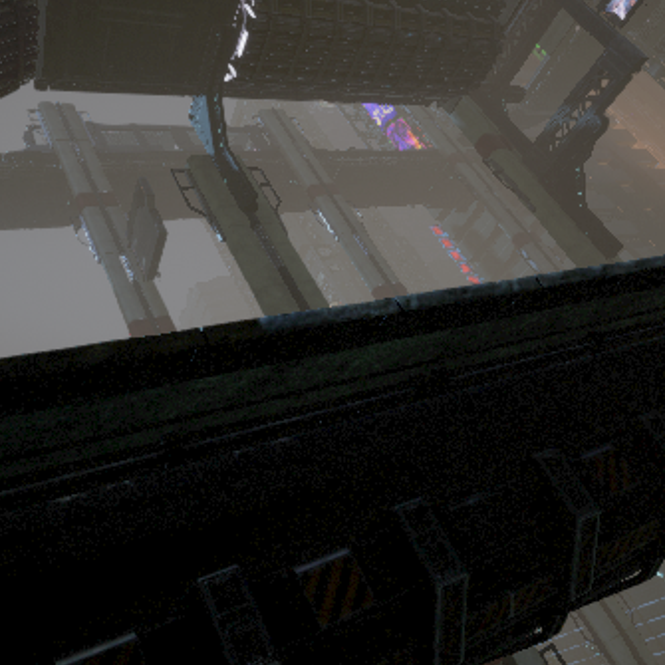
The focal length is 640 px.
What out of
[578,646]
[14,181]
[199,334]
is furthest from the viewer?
[578,646]

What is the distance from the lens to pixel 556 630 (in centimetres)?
490

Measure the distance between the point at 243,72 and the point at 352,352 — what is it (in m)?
20.0

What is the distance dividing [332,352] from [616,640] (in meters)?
32.4

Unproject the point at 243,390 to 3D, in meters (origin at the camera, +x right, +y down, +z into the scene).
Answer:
(-0.56, 0.35, 3.78)

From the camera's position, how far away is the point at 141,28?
19.9 metres

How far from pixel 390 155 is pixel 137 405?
5164 cm

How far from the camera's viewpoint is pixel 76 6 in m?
18.3

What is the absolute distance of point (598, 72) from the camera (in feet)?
93.4

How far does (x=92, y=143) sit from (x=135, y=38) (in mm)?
19017

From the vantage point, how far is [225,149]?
21.7m

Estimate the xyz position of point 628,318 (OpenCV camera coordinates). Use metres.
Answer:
(2.80, -0.11, 6.56)

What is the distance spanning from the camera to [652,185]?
62.8m

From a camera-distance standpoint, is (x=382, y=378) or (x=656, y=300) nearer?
(x=382, y=378)

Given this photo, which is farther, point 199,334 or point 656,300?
point 656,300

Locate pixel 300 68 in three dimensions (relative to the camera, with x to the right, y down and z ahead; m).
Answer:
(-1.27, -9.20, 22.93)

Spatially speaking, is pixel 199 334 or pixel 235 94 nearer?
pixel 199 334

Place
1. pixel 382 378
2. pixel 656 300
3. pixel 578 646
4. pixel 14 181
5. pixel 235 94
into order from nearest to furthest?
pixel 382 378
pixel 656 300
pixel 235 94
pixel 14 181
pixel 578 646

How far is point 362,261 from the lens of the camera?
132ft

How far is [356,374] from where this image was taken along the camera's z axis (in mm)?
4423

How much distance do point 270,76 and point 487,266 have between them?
44.2 metres

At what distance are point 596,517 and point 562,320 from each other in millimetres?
1715

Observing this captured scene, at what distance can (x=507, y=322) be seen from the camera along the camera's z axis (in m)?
4.93
